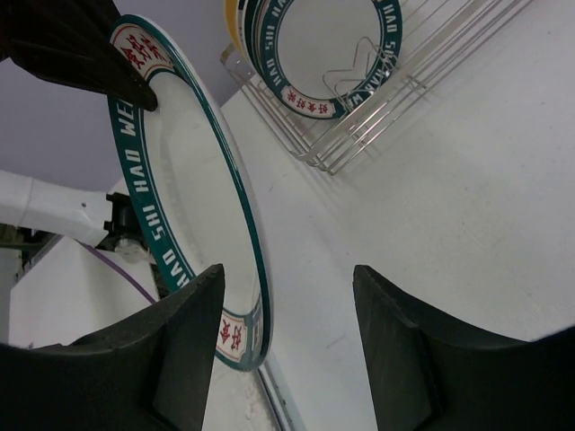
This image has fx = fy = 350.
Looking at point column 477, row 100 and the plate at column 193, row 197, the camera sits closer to the plate at column 193, row 197.
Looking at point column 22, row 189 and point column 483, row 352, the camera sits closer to point column 483, row 352.
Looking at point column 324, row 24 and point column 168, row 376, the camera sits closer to point column 168, row 376.
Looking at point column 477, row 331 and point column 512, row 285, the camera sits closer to point column 477, row 331.
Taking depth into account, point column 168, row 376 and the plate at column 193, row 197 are 178 mm apart.
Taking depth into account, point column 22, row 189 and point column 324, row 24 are 433 mm apart.
